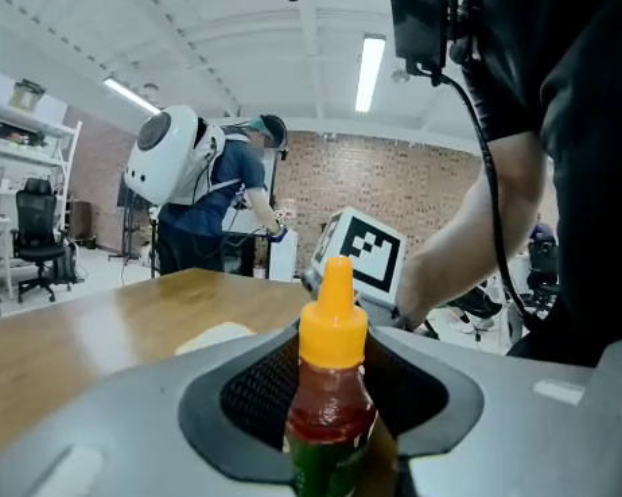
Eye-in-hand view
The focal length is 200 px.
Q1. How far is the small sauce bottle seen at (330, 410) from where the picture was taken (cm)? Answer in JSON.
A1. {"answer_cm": 8.3}

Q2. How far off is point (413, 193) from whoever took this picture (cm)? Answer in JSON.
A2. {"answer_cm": 292.1}

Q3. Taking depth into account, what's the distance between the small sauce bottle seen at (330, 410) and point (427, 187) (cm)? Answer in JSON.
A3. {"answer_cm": 353.3}

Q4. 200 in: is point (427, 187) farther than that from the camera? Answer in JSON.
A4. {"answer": false}

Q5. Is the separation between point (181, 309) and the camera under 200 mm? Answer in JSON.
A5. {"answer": false}

